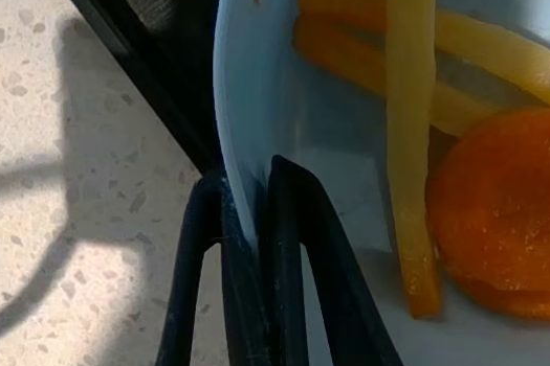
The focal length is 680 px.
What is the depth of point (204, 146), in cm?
16.9
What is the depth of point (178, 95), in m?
0.165
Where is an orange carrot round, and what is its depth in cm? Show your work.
Position in the image: (537, 184)
Opposite edges: (539, 108), (539, 290)
Span in pixels = 290 − 108 = 182 px
Real span ≈ 3.8 cm
Depth = focal length × real span / span in pixels = 680 × 3.8 / 182 = 14.2 cm
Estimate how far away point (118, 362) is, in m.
0.206
